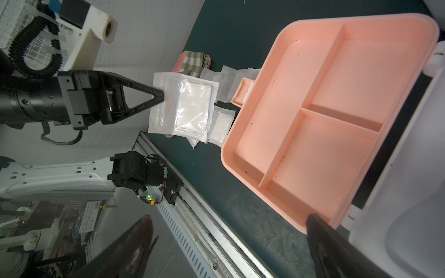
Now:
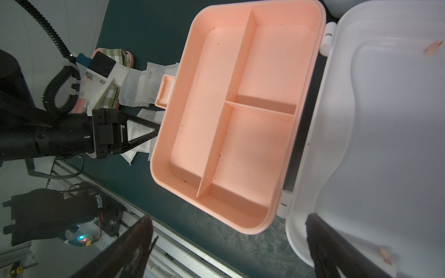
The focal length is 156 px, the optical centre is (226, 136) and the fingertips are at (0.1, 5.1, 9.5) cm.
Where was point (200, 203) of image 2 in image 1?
[261, 193]
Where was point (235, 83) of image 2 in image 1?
[313, 93]
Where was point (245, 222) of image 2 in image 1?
[300, 222]
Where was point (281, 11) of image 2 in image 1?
[380, 26]
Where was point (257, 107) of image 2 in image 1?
[335, 118]
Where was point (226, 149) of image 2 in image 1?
[291, 153]
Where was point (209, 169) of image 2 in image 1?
[273, 167]
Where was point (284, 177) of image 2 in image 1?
[355, 192]
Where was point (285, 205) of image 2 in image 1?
[353, 219]
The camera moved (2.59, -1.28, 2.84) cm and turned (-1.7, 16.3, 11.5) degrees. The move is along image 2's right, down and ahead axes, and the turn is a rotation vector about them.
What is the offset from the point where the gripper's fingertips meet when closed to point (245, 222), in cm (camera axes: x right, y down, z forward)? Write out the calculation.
In image 1: (300, 222)
Lens distortion: small
With the camera's turn undone = (300, 222) rotated by (1.7, -16.3, -11.5) degrees = (264, 198)
Shift in y = 198 − 222 = -24 px
Pixels from centre = 198 − 136 = 62 px
Depth = (focal length × move down − pixels from centre × move ahead) ÷ shift = (156 × (-1.28) − 62 × 2.84) ÷ (-24) = (-199.68 − 176.08) ÷ (-24) = -375.76 ÷ (-24) = 15.7 cm
Right of the camera ≈ 1.9 cm
Down from the camera ≈ 8.1 cm
Offset = (right, down, depth) − fingertips = (1.9, 8.1, 15.7) − (0.1, 5.1, 9.5) = (1.8, 3.0, 6.2) cm
Between the fingers? no
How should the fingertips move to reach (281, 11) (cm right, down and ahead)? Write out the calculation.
In image 1: (380, 26)
Lens distortion: small, but non-square pixels can throw off triangulation
Depth by eye ≈ 17.1 cm
Right of the camera ≈ 6.1 cm
Down from the camera ≈ -12.8 cm
Offset = (right, down, depth) − fingertips = (6.1, -12.8, 17.1) − (0.1, 5.1, 9.5) = (6.0, -17.9, 7.6) cm
Between the fingers? no
